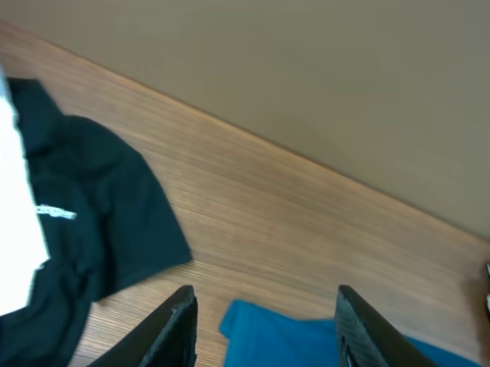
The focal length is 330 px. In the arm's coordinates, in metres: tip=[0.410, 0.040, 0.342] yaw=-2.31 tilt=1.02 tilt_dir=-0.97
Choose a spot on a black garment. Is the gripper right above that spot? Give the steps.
Black garment: at (119, 243)
Going straight down, the gripper lands at: (160, 354)
Offset right in the image: about -0.071 m
Offset up in the image: about 0.125 m
Image right, in the arm's axes = (cos(yaw), sin(yaw)) = (cos(-2.31), sin(-2.31)) = (-0.674, -0.739)
Image up, in the arm's axes = (-sin(yaw), cos(yaw)) = (0.739, -0.674)
Move = offset right * image right + offset up * image up = -0.071 * (-0.674, -0.739) + 0.125 * (0.739, -0.674) = (0.140, -0.032) m
Goal = tip + move = (0.410, 0.040) + (0.140, -0.032) = (0.550, 0.008) m
Distance to move = sqrt(0.140^2 + (-0.032)^2) = 0.144 m
Lined up (within 0.02 m)? 0.144 >= 0.02, so no
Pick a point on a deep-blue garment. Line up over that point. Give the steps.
Deep-blue garment: at (274, 341)
Going straight down, the gripper lands at: (160, 354)
Offset right in the image: about 0.141 m
Offset up in the image: about 0.020 m
Image right, in the arm's axes = (cos(yaw), sin(yaw)) = (cos(-2.31), sin(-2.31)) = (-0.674, -0.739)
Image up, in the arm's axes = (-sin(yaw), cos(yaw)) = (0.739, -0.674)
Move = offset right * image right + offset up * image up = 0.141 * (-0.674, -0.739) + 0.020 * (0.739, -0.674) = (-0.080, -0.118) m
Goal = tip + move = (0.410, 0.040) + (-0.080, -0.118) = (0.330, -0.078) m
Distance to move = sqrt((-0.080)^2 + (-0.118)^2) = 0.143 m
Lined up to begin with (within 0.02 m)? 0.143 >= 0.02, so no
